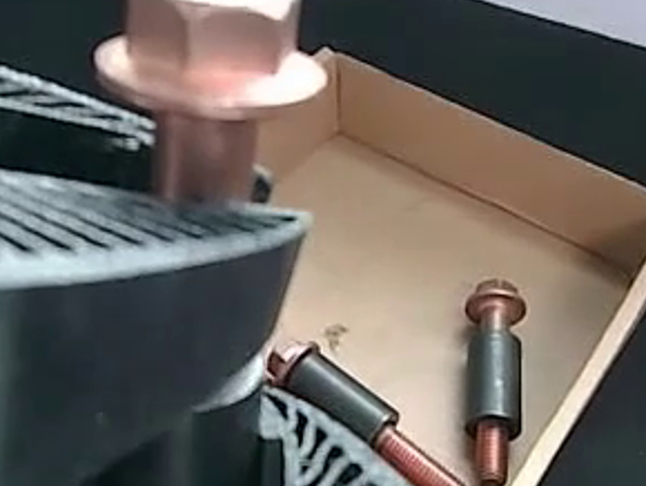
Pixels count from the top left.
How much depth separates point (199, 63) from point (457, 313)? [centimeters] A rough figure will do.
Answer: It's 28 centimeters farther away.
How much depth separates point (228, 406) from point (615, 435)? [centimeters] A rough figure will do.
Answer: It's 24 centimeters farther away.
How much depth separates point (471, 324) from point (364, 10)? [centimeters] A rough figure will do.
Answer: It's 14 centimeters farther away.
